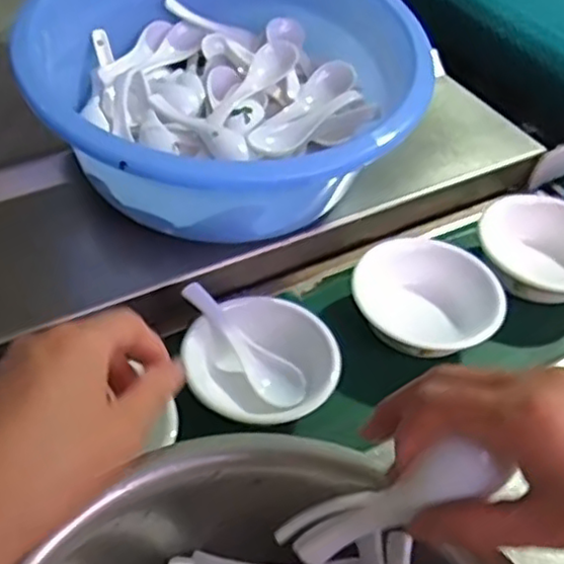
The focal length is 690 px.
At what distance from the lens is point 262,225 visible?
550 millimetres

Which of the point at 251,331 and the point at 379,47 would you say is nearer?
the point at 251,331

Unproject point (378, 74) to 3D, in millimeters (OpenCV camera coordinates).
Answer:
(84, -182, 630)

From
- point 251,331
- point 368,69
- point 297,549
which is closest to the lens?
point 297,549

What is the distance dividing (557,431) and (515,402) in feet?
0.054

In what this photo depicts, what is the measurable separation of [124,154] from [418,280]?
0.262 metres

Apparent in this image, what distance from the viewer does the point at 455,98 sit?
73.3 cm

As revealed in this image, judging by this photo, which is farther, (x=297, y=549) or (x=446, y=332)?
(x=446, y=332)

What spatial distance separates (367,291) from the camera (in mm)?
544

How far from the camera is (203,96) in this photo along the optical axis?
0.612m

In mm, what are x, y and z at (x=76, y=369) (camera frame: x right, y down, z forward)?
(-79, 33, 256)

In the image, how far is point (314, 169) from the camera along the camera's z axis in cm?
51.9

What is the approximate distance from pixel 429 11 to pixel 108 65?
62.7cm

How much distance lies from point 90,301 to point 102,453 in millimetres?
350

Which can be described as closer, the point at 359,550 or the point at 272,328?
the point at 359,550

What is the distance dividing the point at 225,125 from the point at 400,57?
0.161 m

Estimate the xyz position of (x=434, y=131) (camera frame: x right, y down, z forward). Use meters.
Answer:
(0.147, -0.145, 0.691)

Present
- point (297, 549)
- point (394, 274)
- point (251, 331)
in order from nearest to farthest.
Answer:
1. point (297, 549)
2. point (251, 331)
3. point (394, 274)

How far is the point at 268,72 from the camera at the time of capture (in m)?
0.622

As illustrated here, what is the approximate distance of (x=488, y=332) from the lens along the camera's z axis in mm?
542

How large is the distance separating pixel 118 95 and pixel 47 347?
0.390m

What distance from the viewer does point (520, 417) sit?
24.9cm

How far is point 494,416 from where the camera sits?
0.253 metres
